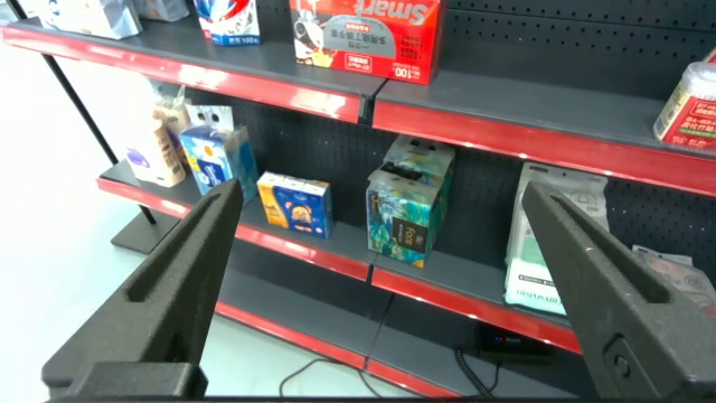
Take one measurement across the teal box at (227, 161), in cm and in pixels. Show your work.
Physical span ≈ 15.0 cm
Edges: (193, 171), (253, 155)
Apparent span = √((253 − 193)² + (171 − 155)²) = 62 px
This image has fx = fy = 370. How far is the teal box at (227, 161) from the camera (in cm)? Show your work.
Distance from the camera = focal length × physical span / apparent span = 370 × 15.0 / 62 = 89.5 cm
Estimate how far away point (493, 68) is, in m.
0.607
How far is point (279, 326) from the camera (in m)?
1.067
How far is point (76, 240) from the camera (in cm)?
137.3
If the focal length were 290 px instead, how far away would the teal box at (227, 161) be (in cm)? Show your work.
Distance from the camera = focal length × physical span / apparent span = 290 × 15.0 / 62 = 70.2 cm
